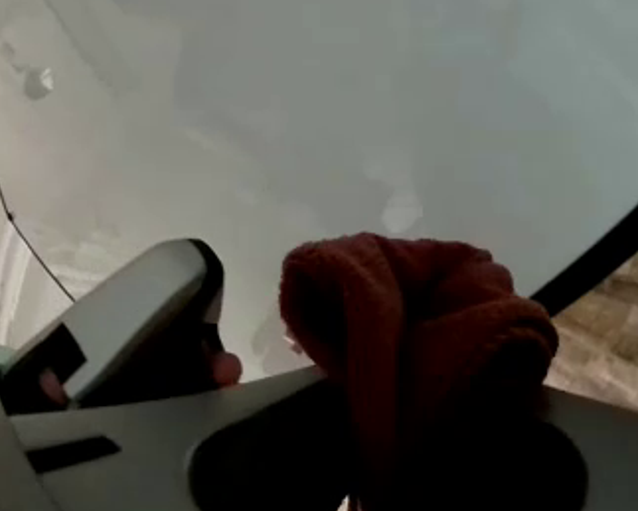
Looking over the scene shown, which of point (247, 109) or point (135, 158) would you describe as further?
point (135, 158)

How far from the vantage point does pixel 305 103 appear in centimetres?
14.1

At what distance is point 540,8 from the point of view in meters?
0.070

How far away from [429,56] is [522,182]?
0.072m

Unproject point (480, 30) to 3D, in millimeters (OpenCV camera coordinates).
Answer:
(61, -90, 86)

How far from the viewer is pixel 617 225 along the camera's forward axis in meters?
0.097

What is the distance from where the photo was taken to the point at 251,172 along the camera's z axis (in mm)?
181

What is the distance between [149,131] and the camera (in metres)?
0.206

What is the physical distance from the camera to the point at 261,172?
0.178 meters

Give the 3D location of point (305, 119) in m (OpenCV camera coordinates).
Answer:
(-0.009, -0.069, 0.146)

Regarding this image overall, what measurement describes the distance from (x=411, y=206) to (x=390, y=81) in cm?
6.3

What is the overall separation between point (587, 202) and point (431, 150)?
8.0cm

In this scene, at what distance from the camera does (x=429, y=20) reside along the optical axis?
0.094 meters

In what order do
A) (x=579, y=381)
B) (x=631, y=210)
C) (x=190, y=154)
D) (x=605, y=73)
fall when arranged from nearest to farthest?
(x=605, y=73) → (x=631, y=210) → (x=190, y=154) → (x=579, y=381)

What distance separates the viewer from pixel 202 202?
217 millimetres

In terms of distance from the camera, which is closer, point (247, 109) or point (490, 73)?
point (490, 73)

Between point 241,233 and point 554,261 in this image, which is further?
point 241,233

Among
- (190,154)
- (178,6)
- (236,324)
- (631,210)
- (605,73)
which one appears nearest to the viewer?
(605,73)

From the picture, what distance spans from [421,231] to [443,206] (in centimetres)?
2.0

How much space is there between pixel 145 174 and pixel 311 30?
0.182m

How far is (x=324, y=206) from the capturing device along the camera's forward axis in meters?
0.170

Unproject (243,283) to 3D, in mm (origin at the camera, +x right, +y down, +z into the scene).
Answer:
(-59, 22, 242)

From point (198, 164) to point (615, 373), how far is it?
1.160 meters
